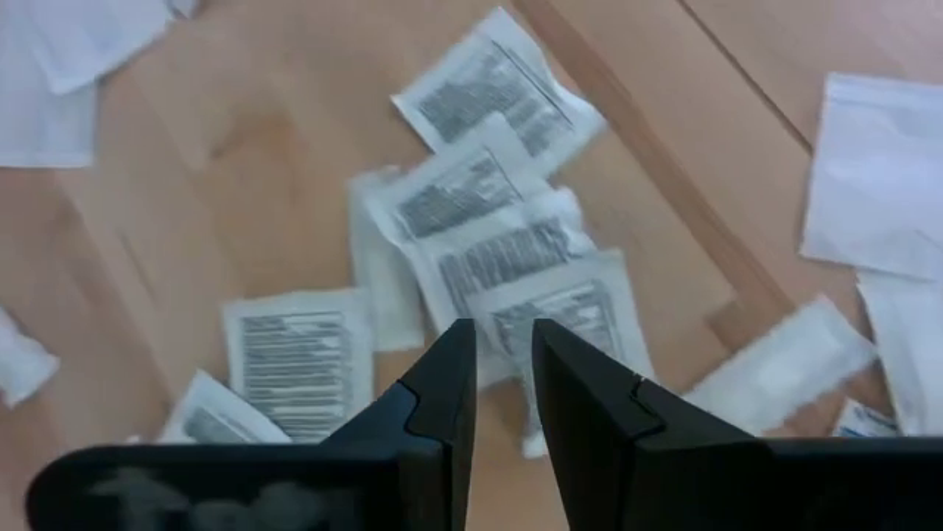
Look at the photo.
To bring the fingertips to the white printed packet located at (489, 78), the gripper must move 0 inches to the left, 2 inches up and 3 inches forward.
